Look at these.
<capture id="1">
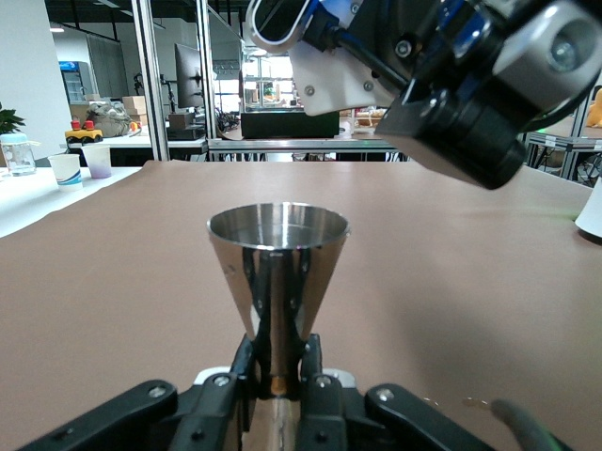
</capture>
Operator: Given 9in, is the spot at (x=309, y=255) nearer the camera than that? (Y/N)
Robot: Y
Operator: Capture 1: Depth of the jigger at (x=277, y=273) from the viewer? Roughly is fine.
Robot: Roughly 4in
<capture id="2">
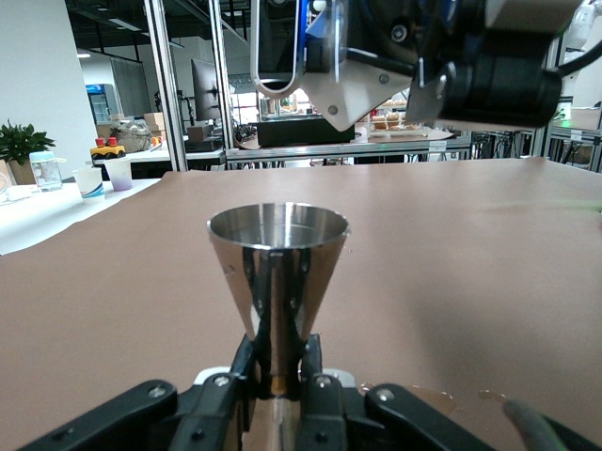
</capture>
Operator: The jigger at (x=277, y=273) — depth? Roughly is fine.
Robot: Roughly 4in
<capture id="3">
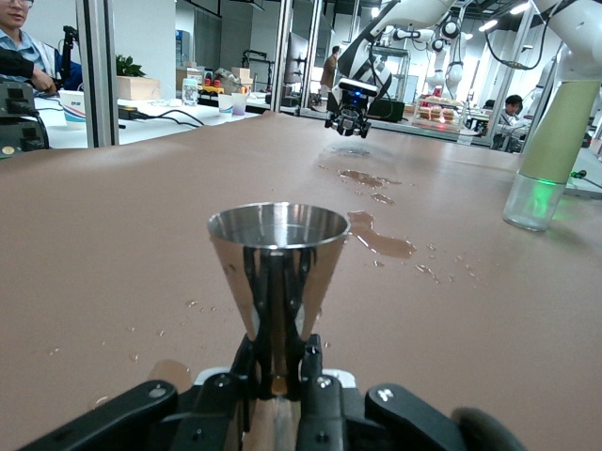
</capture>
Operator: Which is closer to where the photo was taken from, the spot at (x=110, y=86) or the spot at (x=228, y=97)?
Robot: The spot at (x=110, y=86)
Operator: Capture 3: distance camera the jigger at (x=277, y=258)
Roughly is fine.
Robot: Roughly 4in
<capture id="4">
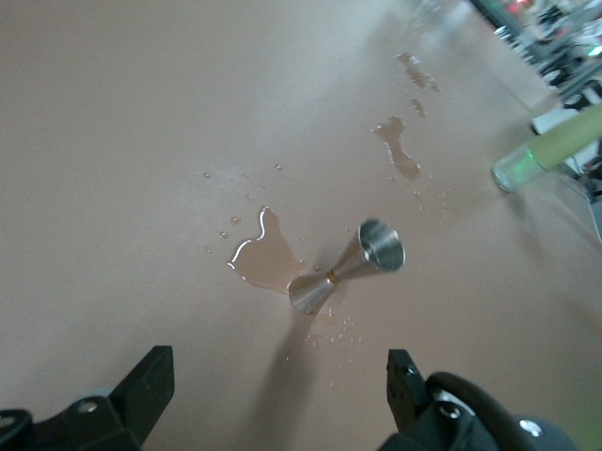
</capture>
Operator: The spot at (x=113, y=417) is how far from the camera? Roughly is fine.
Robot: Roughly 4in
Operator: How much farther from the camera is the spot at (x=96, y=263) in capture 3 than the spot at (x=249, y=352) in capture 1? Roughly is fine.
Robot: 7in
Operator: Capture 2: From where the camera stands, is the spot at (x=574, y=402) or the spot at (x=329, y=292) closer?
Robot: The spot at (x=574, y=402)
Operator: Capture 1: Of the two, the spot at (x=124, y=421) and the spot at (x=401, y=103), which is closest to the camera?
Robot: The spot at (x=124, y=421)
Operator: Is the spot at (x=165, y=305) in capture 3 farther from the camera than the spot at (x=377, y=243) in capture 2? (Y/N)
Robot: N
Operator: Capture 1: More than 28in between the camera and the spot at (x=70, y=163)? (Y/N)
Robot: Y
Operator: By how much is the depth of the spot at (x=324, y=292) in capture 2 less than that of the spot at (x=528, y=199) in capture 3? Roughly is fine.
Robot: 19in
